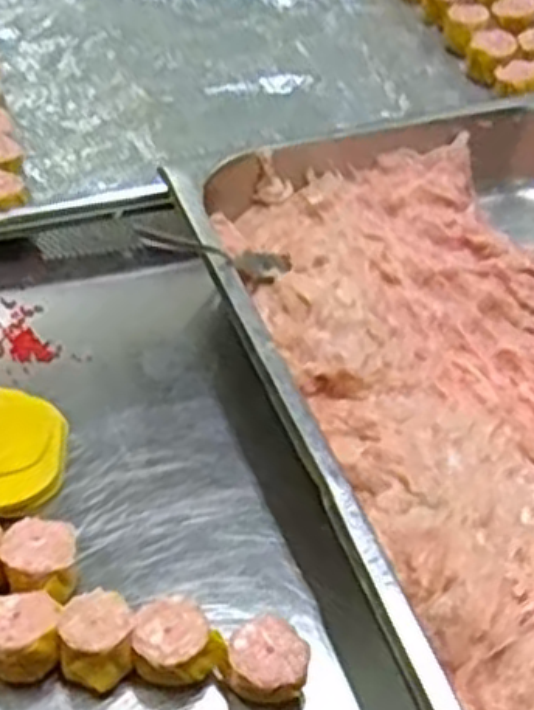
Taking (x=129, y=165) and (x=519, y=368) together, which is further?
(x=129, y=165)

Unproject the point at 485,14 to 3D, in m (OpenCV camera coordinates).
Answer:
(0.186, -0.288, 0.884)

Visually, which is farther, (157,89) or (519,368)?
(157,89)

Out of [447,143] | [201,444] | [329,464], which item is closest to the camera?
[329,464]

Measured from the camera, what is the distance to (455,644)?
1.447 feet

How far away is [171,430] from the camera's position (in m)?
0.586

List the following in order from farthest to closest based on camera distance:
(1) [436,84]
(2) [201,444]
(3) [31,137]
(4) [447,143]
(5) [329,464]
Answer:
(1) [436,84]
(3) [31,137]
(4) [447,143]
(2) [201,444]
(5) [329,464]

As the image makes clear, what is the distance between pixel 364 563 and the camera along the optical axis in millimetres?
444

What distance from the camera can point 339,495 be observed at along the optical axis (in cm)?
47.1

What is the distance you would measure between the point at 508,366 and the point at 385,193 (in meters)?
0.157

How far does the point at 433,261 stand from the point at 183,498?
0.220 meters

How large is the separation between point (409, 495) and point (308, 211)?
0.788 feet

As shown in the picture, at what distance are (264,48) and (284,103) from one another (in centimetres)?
8.8

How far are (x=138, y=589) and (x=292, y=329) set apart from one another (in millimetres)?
174

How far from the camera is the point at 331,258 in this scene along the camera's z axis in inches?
24.24

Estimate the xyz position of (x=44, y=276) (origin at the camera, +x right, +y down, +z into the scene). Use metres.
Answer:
(-0.155, -0.054, 0.702)

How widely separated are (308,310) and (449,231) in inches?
5.82

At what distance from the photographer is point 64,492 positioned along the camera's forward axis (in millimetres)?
546

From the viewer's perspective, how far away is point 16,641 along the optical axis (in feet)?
1.468

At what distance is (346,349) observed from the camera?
56.5 cm

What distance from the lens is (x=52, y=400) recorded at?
1.982 ft

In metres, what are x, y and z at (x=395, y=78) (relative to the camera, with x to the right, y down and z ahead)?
(0.107, -0.231, 0.866)

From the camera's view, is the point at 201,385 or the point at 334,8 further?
the point at 334,8
